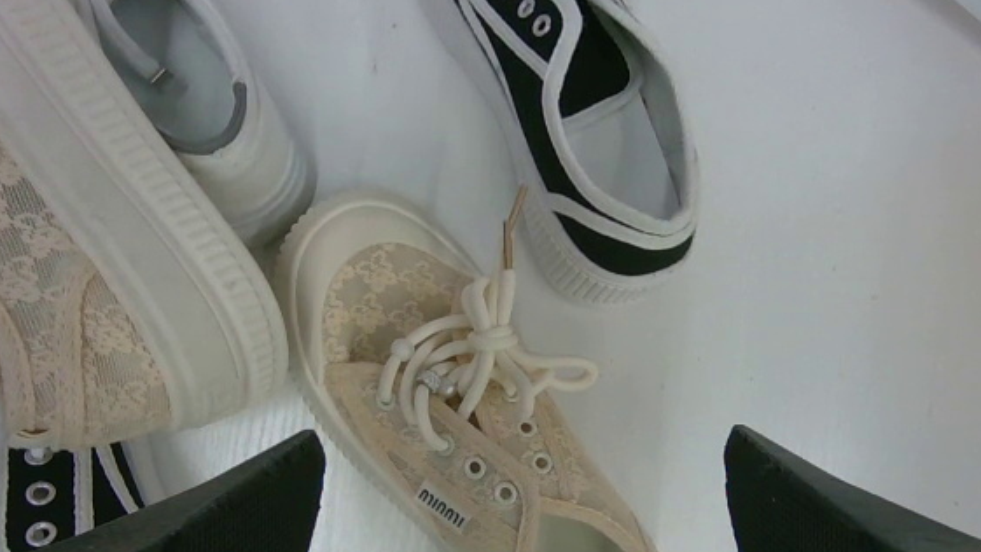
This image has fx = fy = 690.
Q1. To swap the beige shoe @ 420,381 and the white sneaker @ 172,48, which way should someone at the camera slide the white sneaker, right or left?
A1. right

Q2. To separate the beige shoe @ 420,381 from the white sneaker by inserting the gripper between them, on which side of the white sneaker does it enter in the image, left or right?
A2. right

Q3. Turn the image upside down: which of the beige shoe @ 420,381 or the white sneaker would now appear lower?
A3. the white sneaker

